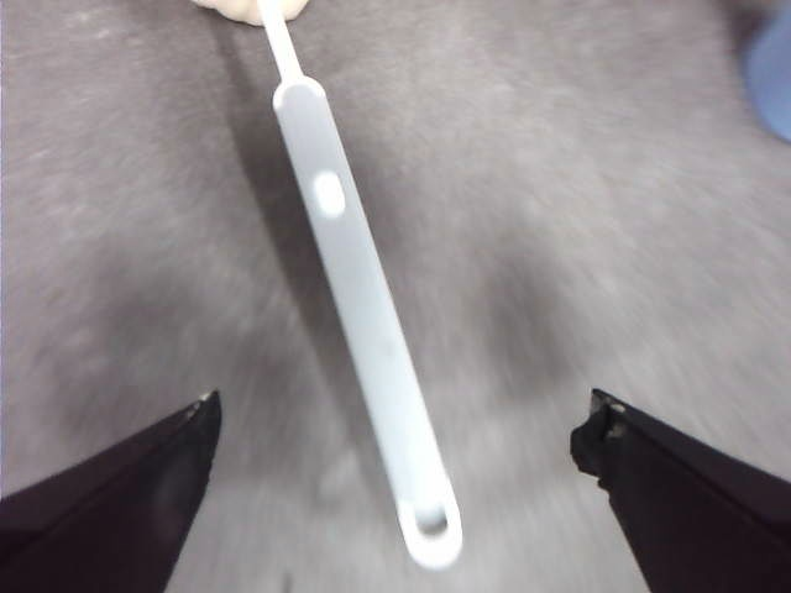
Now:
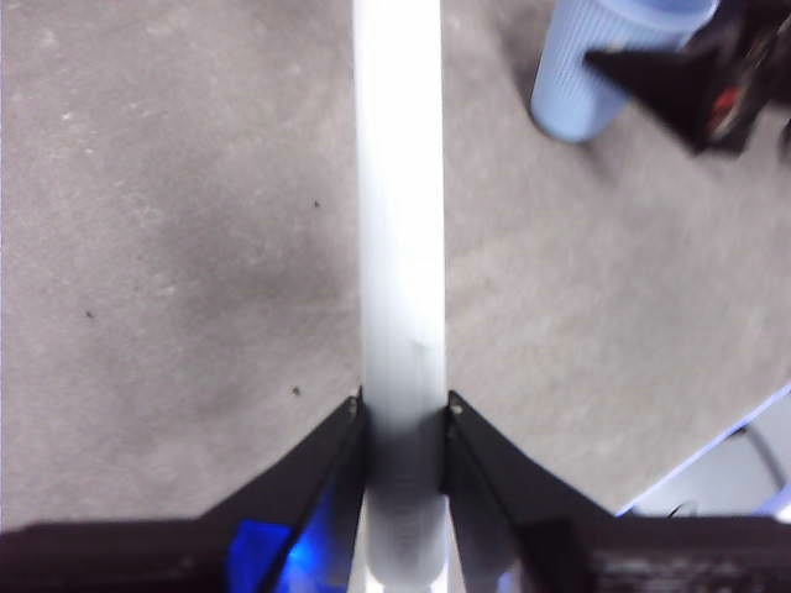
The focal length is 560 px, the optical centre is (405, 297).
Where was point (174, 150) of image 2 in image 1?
[147, 103]
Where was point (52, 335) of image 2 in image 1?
out of view
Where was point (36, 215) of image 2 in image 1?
out of view
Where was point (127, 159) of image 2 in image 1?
[67, 112]
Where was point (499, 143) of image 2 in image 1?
[693, 156]
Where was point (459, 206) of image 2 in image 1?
[611, 262]
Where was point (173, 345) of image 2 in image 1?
hidden
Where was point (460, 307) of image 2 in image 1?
hidden
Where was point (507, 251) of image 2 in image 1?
[684, 354]
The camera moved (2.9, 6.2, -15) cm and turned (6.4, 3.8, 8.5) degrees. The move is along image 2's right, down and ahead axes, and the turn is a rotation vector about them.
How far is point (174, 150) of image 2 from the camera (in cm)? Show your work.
Match in image 1: (147, 103)
Lens distortion: small
With the camera's turn undone = (147, 103) rotated by (-6.4, -3.8, -8.5) degrees = (87, 208)
Parallax in x = 87 - 174 = -87 px
Pixels from centre = 87 - 405 = -318 px
Depth = (focal length × move right - pixels from centre × move ahead) / parallax = (560 × 2.9 - (-318) × (-15)) / (-87) = (1624 - 4770) / (-87) = -3146 / (-87) = 36.2 cm
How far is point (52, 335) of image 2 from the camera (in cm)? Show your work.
Match in image 1: out of view, so can't triangulate
Estimated depth ≈ 31.3 cm
